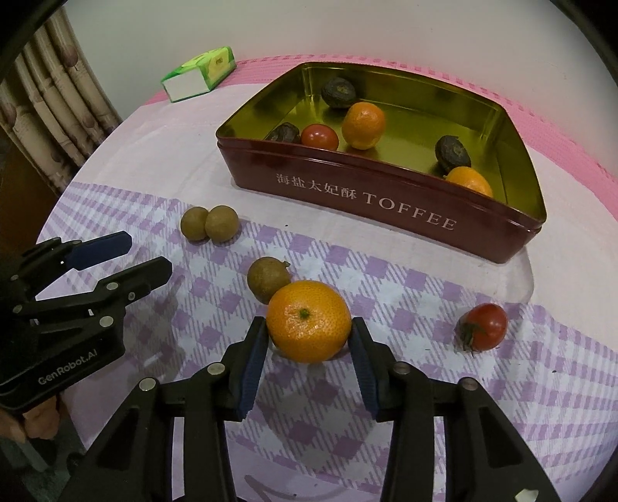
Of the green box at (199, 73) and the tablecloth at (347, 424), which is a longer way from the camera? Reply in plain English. The farther one is the green box.
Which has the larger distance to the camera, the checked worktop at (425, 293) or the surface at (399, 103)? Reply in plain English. the surface at (399, 103)
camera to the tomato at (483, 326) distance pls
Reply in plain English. Estimated at 96 mm.
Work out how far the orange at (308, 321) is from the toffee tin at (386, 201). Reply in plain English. I get 85 mm.
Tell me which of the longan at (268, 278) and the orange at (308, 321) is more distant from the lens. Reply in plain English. My answer is the longan.
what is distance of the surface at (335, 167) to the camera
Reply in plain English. It's roughly 128 mm from the lens.
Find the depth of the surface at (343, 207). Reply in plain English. 158 mm or so.
